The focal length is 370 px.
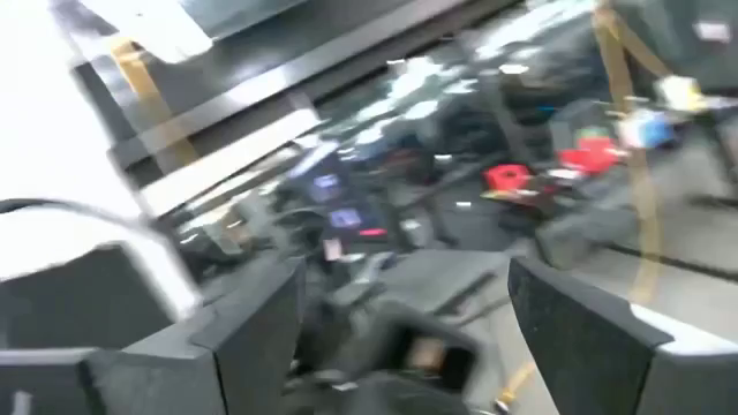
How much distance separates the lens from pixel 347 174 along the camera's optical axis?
102.1cm

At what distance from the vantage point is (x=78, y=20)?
8.824 feet

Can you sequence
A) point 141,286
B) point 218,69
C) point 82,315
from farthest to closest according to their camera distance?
point 218,69
point 141,286
point 82,315

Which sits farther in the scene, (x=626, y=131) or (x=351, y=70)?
(x=351, y=70)

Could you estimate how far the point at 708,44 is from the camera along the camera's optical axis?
2.530 m

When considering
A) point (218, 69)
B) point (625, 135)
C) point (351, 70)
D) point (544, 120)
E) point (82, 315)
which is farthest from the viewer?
point (544, 120)

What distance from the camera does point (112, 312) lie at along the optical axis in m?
2.690

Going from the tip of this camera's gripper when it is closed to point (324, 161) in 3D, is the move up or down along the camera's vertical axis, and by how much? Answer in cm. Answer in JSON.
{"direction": "up", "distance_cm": 15.0}

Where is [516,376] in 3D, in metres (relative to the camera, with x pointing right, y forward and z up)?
(0.760, 2.022, -0.922)

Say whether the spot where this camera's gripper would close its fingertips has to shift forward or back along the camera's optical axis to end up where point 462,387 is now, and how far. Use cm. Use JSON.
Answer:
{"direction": "forward", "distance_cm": 7.4}

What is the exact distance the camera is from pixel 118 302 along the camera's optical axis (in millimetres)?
2748

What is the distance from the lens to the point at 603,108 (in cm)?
289.0

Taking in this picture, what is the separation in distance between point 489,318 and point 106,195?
123.02 inches

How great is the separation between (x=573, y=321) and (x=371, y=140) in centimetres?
362.3

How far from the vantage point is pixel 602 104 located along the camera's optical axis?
2933mm

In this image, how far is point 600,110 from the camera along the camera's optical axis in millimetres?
2913

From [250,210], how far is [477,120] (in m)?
2.415

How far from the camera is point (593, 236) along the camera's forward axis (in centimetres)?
310.7

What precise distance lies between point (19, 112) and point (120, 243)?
117.4 cm

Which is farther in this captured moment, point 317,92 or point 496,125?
point 496,125

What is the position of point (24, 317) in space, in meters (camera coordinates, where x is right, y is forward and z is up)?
(-2.214, 2.327, -0.695)

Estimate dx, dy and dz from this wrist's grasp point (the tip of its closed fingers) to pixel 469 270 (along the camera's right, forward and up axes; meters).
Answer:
(0.259, 0.968, -0.163)

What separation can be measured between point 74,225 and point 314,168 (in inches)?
107.00

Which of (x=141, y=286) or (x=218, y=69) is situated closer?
(x=141, y=286)

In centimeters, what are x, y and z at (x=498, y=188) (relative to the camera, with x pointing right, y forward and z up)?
(85.2, 260.1, 13.1)

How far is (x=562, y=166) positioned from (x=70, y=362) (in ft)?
8.471

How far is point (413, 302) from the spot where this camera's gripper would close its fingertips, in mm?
978
